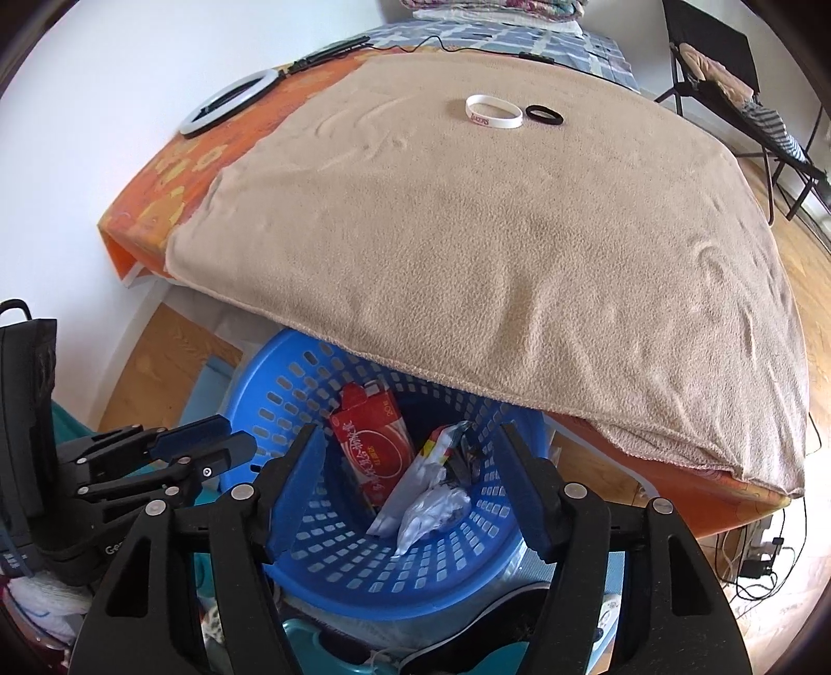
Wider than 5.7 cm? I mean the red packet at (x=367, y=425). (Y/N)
Y
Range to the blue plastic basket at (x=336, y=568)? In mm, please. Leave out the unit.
220
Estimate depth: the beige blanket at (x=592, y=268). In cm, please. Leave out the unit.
17.9
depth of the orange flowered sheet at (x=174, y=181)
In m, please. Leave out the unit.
0.352
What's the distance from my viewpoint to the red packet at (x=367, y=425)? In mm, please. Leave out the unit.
363
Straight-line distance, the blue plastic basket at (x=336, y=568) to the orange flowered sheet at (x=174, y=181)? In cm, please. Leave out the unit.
55.8
